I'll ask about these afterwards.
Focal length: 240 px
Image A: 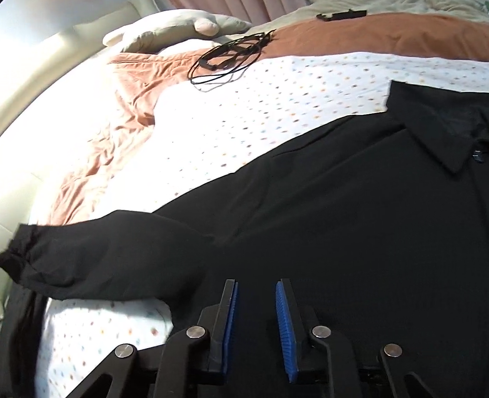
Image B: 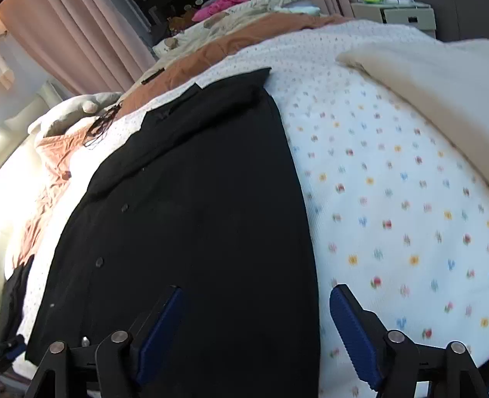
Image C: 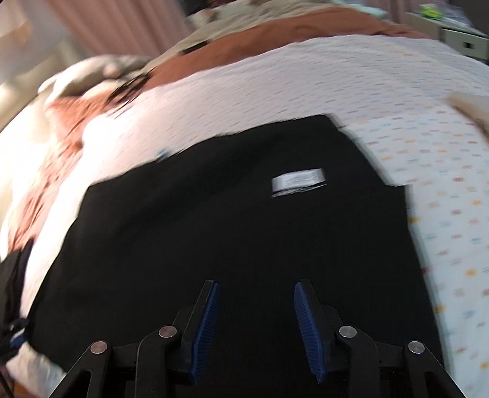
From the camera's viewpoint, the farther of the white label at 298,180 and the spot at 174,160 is the spot at 174,160.
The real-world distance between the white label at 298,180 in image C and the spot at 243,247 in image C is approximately 9.0 cm.
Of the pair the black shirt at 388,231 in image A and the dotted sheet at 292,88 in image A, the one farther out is the dotted sheet.
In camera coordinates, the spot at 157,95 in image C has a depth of 69.6 cm.
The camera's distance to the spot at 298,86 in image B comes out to 36.4 cm.
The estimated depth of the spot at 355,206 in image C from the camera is 19.5 cm.
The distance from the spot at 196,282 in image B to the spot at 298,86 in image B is 34.5 cm.
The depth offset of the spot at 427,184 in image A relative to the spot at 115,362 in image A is 9.0 cm.
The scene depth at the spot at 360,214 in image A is 15.7 cm.
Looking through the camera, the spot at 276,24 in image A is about 71.9 cm away.
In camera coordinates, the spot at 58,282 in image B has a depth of 31.3 cm.
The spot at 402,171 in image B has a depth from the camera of 17.1 cm.
